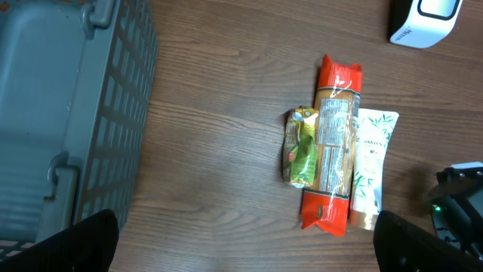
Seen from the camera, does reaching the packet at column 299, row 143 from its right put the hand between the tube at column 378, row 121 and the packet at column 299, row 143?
yes
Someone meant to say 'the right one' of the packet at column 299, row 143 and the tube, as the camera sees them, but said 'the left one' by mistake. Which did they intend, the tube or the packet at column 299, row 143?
the tube
